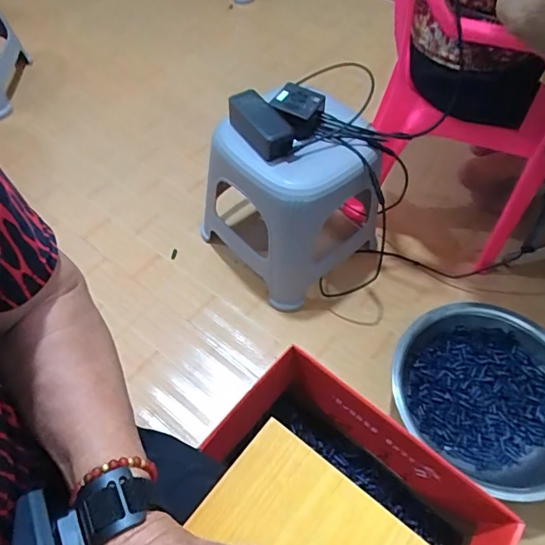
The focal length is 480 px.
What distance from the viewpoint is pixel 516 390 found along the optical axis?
2.894ft

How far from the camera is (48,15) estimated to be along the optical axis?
159.5cm

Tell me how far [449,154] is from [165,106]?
844 millimetres

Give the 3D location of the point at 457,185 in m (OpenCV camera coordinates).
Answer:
(0.460, -0.217, 1.181)

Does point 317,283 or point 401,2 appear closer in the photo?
point 401,2

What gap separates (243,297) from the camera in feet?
3.330

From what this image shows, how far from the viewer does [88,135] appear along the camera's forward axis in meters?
1.304

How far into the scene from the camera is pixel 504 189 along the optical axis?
42.68 inches

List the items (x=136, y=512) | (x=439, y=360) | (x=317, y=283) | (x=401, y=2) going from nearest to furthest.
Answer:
1. (x=136, y=512)
2. (x=401, y=2)
3. (x=439, y=360)
4. (x=317, y=283)

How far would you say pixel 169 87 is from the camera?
1527 millimetres

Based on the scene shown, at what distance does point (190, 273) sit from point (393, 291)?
0.447m

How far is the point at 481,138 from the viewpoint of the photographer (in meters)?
0.890

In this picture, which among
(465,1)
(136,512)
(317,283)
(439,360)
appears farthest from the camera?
(317,283)

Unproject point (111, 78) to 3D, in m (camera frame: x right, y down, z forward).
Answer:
(-0.495, -0.597, 1.463)

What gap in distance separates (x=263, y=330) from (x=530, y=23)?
0.676 metres

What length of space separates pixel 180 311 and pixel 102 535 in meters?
0.729

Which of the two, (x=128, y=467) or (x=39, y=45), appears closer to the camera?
(x=128, y=467)

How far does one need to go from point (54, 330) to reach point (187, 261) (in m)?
0.737

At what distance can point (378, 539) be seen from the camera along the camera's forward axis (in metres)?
0.321

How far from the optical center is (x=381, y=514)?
330mm

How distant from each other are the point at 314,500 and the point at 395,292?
758 millimetres

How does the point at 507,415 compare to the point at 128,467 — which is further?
the point at 507,415

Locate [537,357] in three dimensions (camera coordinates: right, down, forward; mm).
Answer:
(495, 159, 886)
